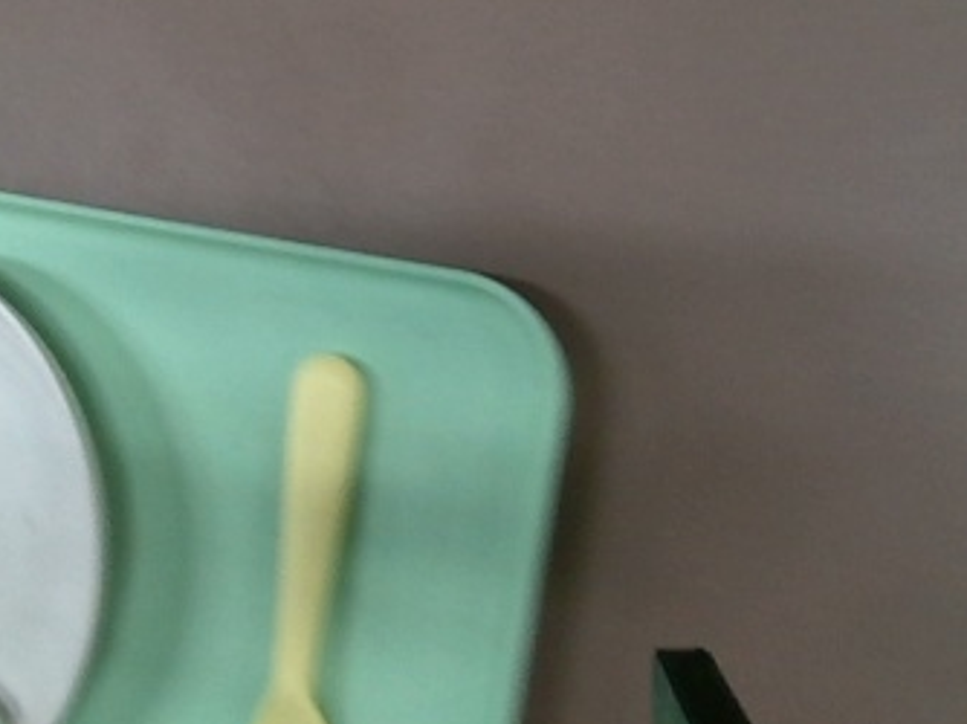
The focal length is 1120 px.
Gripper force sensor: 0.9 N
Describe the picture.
A green tray holding a yellow utensil and part of a round, pale grey object sits on a brownish-grey surface, with a dark gripper tip at the bottom edge.
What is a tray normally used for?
A tray is normally used for carrying or holding food, dishes and other items.
What's the distance to the point at (308, 577) from the camera position, in centimeters? Number only.
34.7
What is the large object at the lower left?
It is a green tray with rounded corners.
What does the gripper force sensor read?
The gripper force sensor reads 0.9 N.
